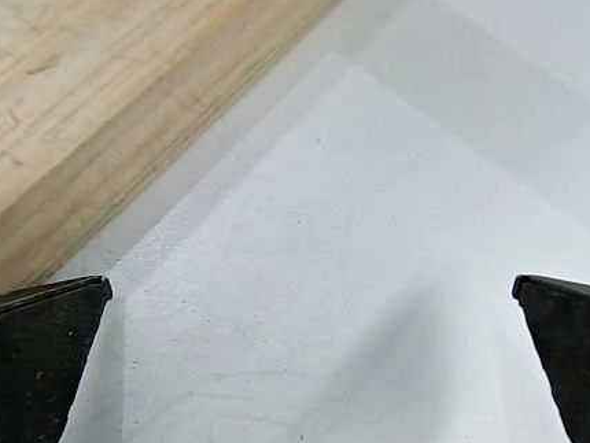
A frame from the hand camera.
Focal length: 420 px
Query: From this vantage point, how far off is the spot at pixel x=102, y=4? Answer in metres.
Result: That's 0.096 metres.
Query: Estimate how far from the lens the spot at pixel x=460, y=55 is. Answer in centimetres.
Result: Its depth is about 14.9 centimetres.
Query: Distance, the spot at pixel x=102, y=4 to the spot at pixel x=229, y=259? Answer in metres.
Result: It comes to 0.064 metres.
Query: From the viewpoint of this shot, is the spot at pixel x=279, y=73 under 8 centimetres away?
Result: no
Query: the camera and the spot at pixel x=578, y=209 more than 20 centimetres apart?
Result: no
